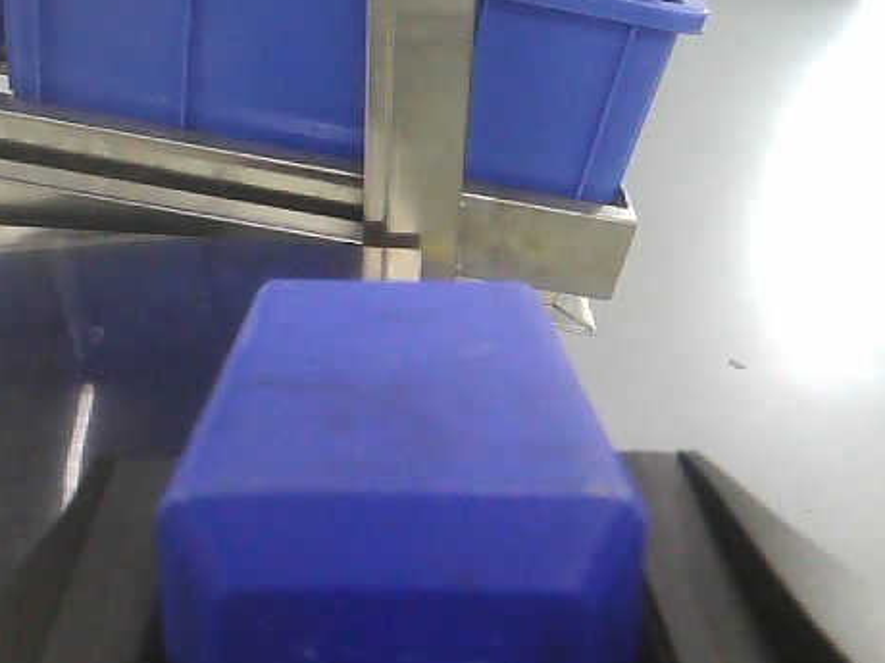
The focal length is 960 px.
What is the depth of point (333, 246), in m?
0.619
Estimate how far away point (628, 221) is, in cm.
65.8
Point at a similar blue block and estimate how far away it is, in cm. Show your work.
Location: (403, 512)
Opposite edges: (160, 517), (645, 517)
Span in the image = 645 - 160 = 485 px
Physical span ≈ 3.9 cm
Depth = focal length · physical span / span in the image = 960 · 3.9 / 485 = 7.7 cm
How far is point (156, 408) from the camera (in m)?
0.469
